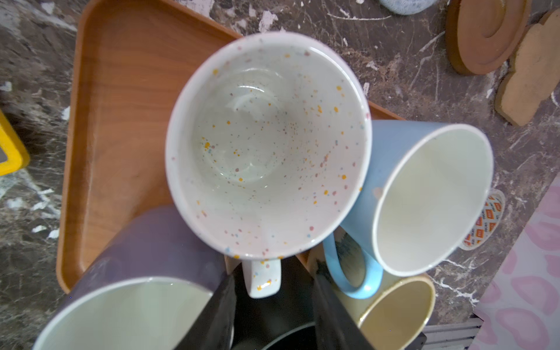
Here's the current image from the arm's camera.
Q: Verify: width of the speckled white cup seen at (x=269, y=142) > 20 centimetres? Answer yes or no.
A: no
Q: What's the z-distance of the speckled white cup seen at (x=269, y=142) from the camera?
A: about 15 centimetres
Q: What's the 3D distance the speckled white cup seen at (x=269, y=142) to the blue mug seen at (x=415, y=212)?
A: about 12 centimetres
